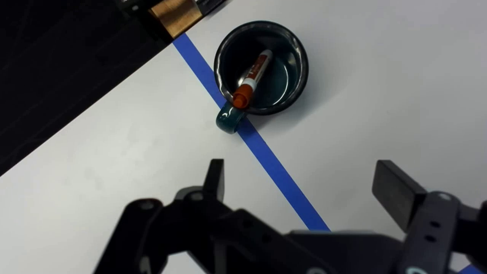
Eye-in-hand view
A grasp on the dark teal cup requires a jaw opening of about 101 mm.
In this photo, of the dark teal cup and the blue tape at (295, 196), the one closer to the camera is the dark teal cup.
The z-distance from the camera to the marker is 287 mm.
